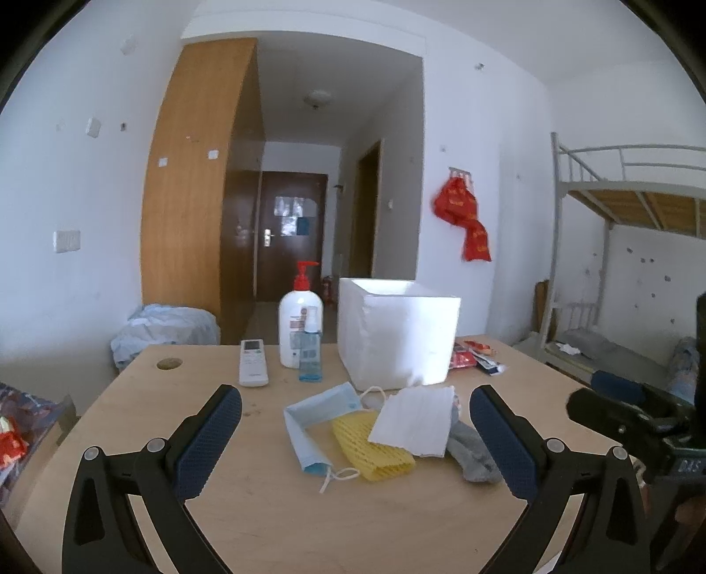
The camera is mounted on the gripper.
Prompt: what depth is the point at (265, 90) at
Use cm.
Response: Looking through the camera, the point at (265, 90) is about 199.5 cm away.

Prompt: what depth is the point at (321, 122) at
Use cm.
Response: Looking through the camera, the point at (321, 122) is about 287.9 cm away.

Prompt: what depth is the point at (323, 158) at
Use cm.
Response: Looking through the camera, the point at (323, 158) is about 378.3 cm away.

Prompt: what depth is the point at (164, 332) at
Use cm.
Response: Looking through the camera, the point at (164, 332) is about 116.1 cm away.

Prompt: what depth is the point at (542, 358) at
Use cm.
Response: Looking through the camera, the point at (542, 358) is about 141.4 cm away.

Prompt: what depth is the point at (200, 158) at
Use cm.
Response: Looking through the camera, the point at (200, 158) is about 131.0 cm away.

